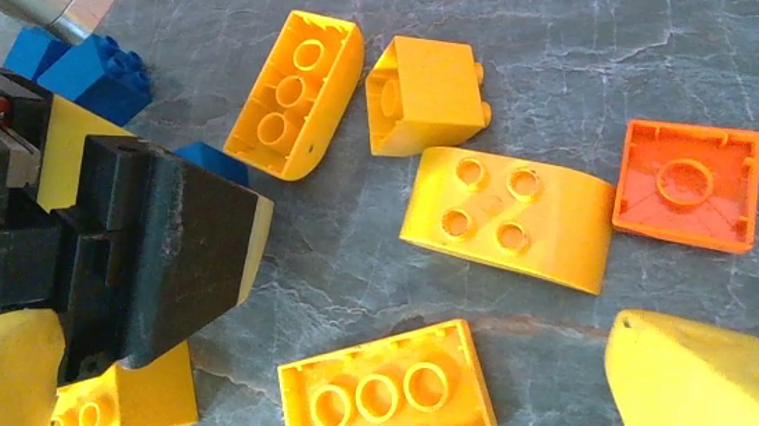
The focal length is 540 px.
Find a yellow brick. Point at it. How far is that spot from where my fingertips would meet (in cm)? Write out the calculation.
Where the fingertips would meet: pixel (335, 337), depth ≈ 9.3 cm
Yellow brick: pixel (421, 86), depth ≈ 17.6 cm
Ahead = object depth - fingertip depth = 17.6 - 9.3 = 8.3 cm
Right of the fingertips ≈ 2.8 cm
Down from the fingertips ≈ -5.1 cm
Distance = √(ahead² + right² + down²) = √(8.3² + 2.8² + (-5.1)²) = 10.1 cm
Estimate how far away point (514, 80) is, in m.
0.191
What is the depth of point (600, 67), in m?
0.179
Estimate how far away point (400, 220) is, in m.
0.192
